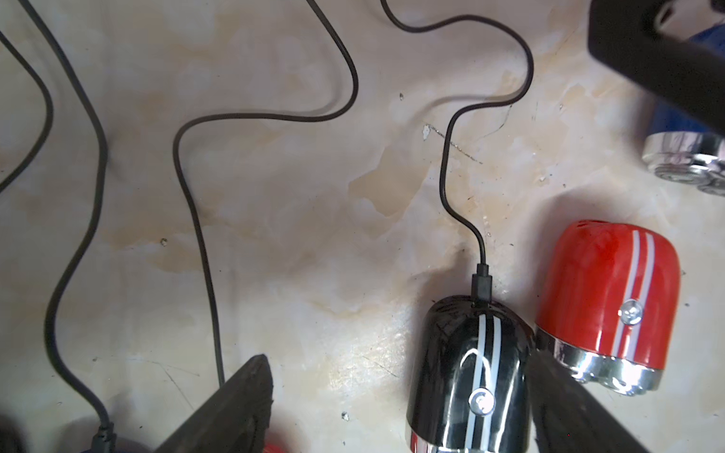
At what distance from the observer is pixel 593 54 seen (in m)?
0.073

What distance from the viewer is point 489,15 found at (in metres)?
0.150

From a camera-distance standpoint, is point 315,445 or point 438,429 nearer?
point 438,429

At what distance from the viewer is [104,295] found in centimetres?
17.9

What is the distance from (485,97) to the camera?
15.5 centimetres

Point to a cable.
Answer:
(444, 170)

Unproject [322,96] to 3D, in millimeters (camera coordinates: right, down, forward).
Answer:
(-19, -62, 161)

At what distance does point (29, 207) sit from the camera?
17.7 centimetres

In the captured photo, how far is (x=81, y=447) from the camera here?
0.188m

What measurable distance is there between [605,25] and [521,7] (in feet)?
0.338

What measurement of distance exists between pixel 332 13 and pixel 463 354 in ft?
0.538

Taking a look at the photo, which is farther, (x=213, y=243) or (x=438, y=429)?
(x=213, y=243)

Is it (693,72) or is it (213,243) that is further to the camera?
(213,243)

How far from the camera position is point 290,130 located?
0.537 ft

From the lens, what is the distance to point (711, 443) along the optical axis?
6.52 inches

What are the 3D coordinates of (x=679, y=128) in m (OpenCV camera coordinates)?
(0.143, -0.041, 0.127)

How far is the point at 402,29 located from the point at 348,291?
0.424 feet

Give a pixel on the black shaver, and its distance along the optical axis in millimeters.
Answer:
[471,386], 137 millimeters

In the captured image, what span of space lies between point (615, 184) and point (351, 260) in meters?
0.144
